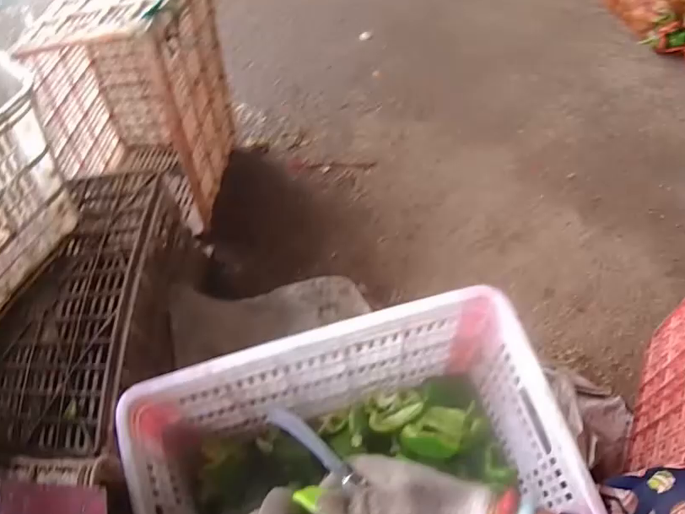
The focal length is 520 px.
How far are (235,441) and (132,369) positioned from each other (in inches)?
7.73

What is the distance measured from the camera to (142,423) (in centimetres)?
60.4

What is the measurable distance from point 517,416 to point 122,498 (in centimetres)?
53.3

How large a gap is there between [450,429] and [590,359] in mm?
326

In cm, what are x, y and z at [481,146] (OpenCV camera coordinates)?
(31.8, -26.5, 118.2)

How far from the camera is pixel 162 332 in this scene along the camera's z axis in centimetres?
81.9

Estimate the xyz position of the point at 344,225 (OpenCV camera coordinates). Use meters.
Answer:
(0.003, -0.064, 1.079)

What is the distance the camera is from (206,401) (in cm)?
65.6

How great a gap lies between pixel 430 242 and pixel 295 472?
0.532 m

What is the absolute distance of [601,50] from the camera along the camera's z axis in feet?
4.611

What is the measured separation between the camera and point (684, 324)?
707 millimetres

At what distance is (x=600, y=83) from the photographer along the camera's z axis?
1324 mm

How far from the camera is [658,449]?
640 mm

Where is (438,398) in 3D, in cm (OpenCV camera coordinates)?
(14.9, 22.3, 79.3)

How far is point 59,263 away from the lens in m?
0.785

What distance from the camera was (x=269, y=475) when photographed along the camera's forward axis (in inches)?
29.67

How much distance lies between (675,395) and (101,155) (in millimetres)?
1281
